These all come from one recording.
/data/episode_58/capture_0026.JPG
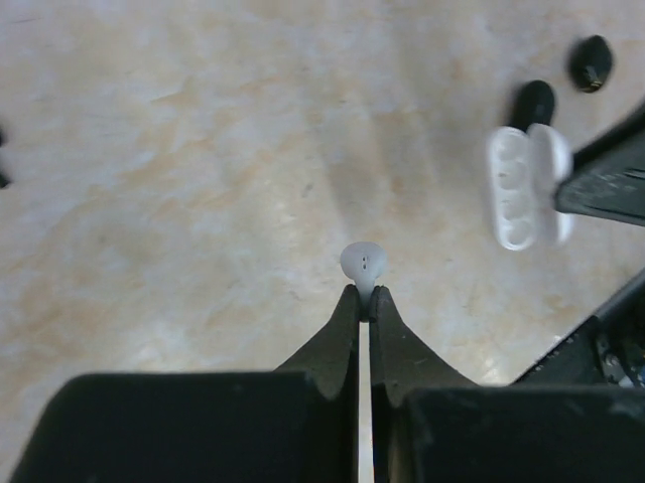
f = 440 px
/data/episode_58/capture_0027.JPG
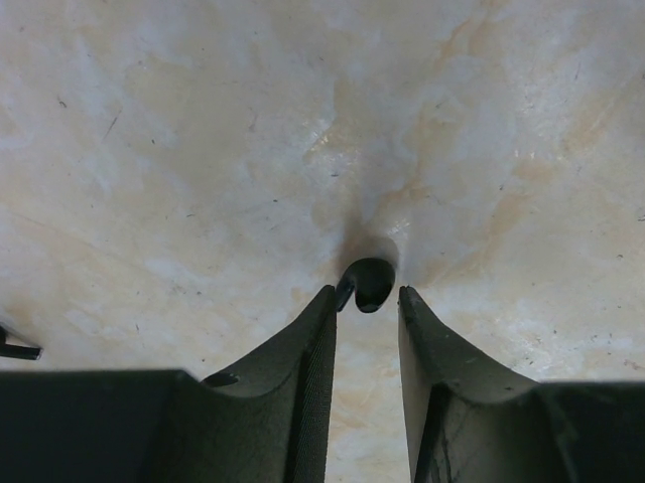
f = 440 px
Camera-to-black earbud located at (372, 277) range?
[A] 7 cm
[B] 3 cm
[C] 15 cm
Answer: [C] 15 cm
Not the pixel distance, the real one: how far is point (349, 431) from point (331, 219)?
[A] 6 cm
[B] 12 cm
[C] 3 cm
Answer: [B] 12 cm
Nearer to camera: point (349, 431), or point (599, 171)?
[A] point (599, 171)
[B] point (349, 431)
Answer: [A] point (599, 171)
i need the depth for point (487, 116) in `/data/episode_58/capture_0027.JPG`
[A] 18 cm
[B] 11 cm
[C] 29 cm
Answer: [B] 11 cm
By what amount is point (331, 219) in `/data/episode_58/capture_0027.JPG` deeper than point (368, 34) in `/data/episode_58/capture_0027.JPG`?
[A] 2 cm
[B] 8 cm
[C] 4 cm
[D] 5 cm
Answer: [C] 4 cm
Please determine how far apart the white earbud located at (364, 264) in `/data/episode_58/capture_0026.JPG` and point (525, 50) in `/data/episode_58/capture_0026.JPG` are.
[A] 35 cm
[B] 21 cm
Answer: [A] 35 cm
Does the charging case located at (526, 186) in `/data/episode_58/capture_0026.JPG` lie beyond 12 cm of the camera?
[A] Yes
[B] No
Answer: [A] Yes
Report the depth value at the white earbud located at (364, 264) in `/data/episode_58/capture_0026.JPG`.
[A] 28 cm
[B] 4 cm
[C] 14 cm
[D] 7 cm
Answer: [C] 14 cm
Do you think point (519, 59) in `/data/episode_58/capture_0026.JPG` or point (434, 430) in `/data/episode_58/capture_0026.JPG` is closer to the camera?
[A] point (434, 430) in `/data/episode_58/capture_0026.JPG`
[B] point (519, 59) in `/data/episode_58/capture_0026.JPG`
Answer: [A] point (434, 430) in `/data/episode_58/capture_0026.JPG`
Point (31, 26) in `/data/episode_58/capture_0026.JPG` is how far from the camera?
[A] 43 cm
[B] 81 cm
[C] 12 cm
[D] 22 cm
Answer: [D] 22 cm
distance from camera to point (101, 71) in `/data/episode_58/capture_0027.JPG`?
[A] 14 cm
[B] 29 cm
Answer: [A] 14 cm
